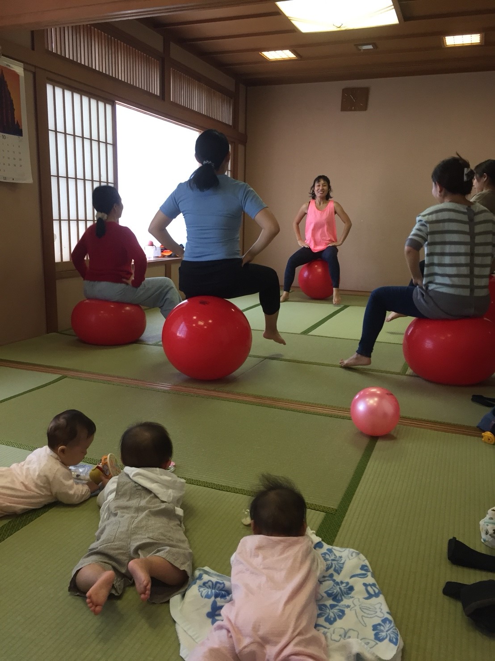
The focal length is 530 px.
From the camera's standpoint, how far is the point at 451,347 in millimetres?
2732

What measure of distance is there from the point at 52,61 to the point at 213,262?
2122 millimetres

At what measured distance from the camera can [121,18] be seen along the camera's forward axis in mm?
2711

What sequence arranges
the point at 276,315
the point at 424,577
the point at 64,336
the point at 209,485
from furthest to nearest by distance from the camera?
the point at 64,336, the point at 276,315, the point at 209,485, the point at 424,577

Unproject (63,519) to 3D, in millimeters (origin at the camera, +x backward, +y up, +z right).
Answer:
(-1542, -552, -538)

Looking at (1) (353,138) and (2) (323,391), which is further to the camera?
(1) (353,138)

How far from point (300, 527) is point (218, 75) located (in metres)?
6.00

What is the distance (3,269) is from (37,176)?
2.39 feet

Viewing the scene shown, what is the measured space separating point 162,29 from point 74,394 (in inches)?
151

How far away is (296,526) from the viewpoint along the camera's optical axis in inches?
44.7

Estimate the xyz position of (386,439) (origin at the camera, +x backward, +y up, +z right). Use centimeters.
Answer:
(-216, -45, 57)

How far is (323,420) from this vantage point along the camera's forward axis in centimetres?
235

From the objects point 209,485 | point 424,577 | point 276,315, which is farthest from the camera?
point 276,315

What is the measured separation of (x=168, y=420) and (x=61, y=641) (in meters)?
1.22

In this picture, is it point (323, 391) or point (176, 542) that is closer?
point (176, 542)

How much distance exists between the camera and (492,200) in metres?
3.09

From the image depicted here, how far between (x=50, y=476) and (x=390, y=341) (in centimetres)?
293

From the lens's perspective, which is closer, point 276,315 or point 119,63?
point 276,315

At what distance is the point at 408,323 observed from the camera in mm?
4891

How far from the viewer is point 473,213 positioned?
8.58ft

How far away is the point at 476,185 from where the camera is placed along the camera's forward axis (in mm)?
3301

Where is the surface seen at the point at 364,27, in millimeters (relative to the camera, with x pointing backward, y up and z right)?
(-4520, 2596, 1004)

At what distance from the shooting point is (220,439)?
6.91ft
